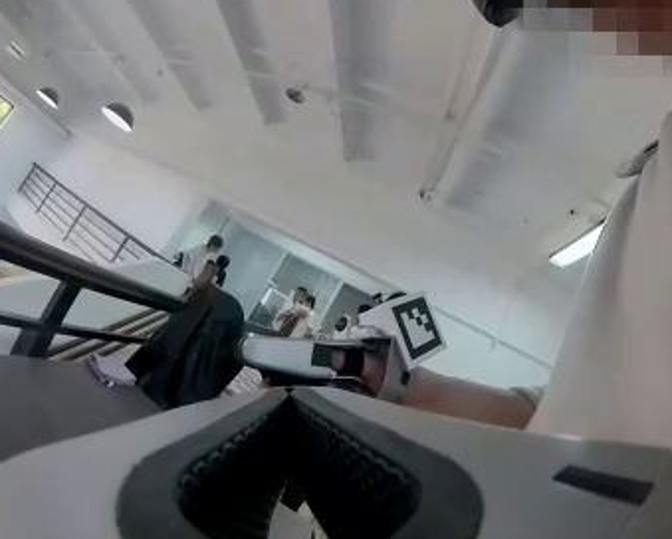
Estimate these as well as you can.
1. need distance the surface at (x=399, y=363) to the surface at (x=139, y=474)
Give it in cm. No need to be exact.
around 25 cm
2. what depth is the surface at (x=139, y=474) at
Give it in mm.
around 47 mm
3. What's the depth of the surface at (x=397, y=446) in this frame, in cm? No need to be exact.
around 7 cm
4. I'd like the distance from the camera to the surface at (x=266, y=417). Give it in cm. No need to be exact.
around 9 cm
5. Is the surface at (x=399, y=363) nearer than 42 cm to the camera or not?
yes
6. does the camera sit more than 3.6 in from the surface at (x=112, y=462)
no
